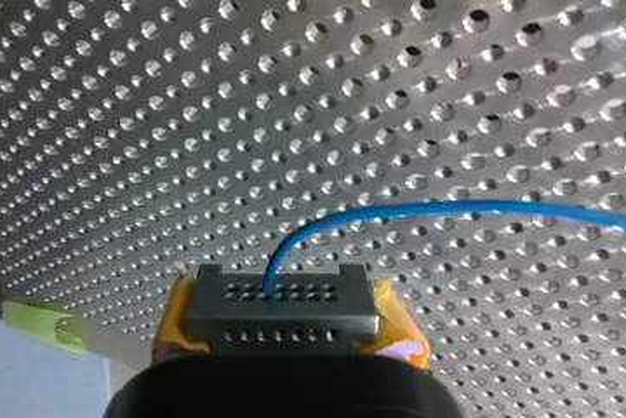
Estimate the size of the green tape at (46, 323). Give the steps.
Physical size ≈ 8.2 cm
Opposite edges: (3, 307), (82, 337)
Size in pixels = sqrt((82 - 3)^2 + (337 - 307)^2) = 85 px
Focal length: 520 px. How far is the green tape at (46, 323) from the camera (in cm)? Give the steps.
Distance = focal length * physical size / size in pixels = 520 * 8.2 / 85 = 50.2 cm
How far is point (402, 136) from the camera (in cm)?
24.1
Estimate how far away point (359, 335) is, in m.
0.11
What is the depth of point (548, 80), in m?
0.20
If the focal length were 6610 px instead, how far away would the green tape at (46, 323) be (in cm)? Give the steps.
Distance = focal length * physical size / size in pixels = 6610 * 8.2 / 85 = 637.7 cm
